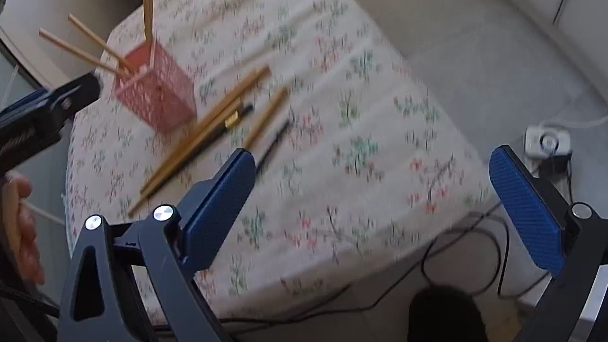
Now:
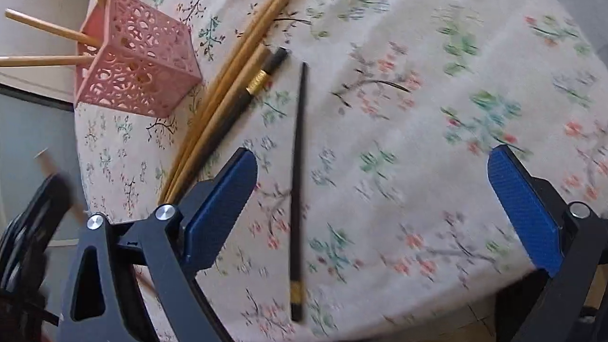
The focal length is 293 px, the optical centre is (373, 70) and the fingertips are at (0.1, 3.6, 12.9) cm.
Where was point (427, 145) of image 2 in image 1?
[321, 165]
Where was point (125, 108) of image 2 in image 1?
[143, 116]
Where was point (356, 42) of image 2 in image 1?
[292, 106]
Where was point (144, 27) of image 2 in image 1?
[169, 69]
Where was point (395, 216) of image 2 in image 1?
[297, 206]
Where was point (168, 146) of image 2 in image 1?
[160, 154]
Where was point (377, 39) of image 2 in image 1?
[304, 105]
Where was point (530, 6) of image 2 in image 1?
[396, 92]
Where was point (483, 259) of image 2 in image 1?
[348, 241]
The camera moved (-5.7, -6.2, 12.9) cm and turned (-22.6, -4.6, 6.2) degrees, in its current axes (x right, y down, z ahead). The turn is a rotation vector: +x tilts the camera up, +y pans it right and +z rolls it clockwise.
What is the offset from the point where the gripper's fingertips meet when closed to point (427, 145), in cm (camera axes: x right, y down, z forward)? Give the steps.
Match in image 1: (321, 165)
Lens distortion: small
With the camera's turn undone = (321, 165) rotated by (22.6, 4.6, -6.2) degrees = (351, 50)
Shift in y = 50 - 145 = -95 px
Pixels from centre = 50 - 70 = -20 px
Depth = (focal length * move down - pixels from centre * move ahead) / shift = (293 * (-6.2) - (-20) * 12.9) / (-95) = (-1816.6 - (-258)) / (-95) = -1558.6 / (-95) = 16.4 cm
Right of the camera: about 3.2 cm
Down from the camera: about 4.4 cm
From the fingertips = (right, down, depth) - fingertips = (3.2, 4.4, 16.4) - (0.1, 3.6, 12.9) = (3.1, 0.8, 3.5) cm
Would the fingertips close on that exact spot? no
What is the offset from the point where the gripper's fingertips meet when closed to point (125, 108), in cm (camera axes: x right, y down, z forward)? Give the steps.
Match in image 1: (143, 116)
Lens distortion: too large to triangulate
Depth by eye: about 18.0 cm
Right of the camera: about -21.1 cm
Down from the camera: about 3.3 cm
From the fingertips = (right, down, depth) - fingertips = (-21.1, 3.3, 18.0) - (0.1, 3.6, 12.9) = (-21.2, -0.3, 5.1) cm
Would the fingertips close on that exact spot? no
